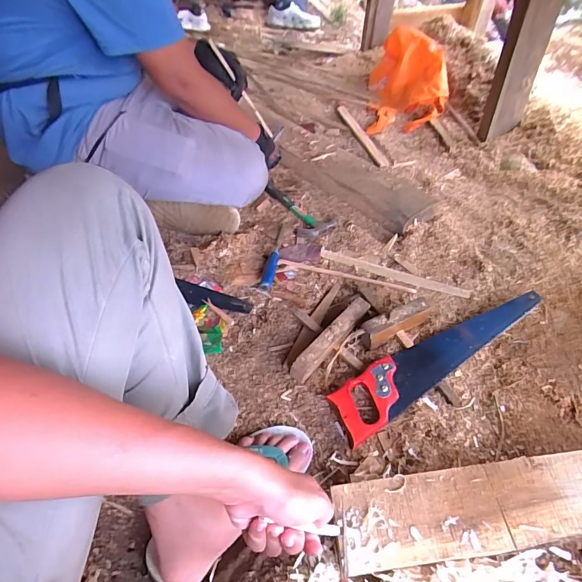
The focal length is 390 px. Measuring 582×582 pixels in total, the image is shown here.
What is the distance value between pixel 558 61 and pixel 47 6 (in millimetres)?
2405

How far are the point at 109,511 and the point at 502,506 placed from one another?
0.526 m

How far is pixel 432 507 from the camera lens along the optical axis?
49.3 cm

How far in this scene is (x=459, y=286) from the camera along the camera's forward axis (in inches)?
30.64

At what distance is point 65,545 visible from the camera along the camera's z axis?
12.78 inches

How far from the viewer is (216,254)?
0.870m

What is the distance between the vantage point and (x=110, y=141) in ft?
2.659

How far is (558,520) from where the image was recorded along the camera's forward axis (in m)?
0.475

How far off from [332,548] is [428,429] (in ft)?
0.728

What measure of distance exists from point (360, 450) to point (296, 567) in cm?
17.7

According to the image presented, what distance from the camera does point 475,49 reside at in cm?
119.8

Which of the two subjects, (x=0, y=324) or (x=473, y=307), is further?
(x=473, y=307)

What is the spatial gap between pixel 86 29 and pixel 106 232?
608 mm

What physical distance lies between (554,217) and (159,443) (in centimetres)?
96.1

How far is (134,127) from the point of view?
80.2cm

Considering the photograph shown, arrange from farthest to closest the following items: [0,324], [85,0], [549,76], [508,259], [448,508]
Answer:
[549,76] > [508,259] > [85,0] > [448,508] > [0,324]

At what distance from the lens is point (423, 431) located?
0.601 meters

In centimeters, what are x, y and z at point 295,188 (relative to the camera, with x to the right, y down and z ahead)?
(1.2, -26.6, 101.4)

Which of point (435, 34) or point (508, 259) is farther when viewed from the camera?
point (435, 34)

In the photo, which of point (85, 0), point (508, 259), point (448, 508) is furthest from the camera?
point (508, 259)

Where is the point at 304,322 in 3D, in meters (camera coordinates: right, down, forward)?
(0.026, 0.058, 0.730)

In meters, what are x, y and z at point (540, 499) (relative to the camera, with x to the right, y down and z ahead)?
(0.312, 0.261, 0.488)

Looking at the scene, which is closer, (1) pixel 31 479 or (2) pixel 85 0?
(1) pixel 31 479
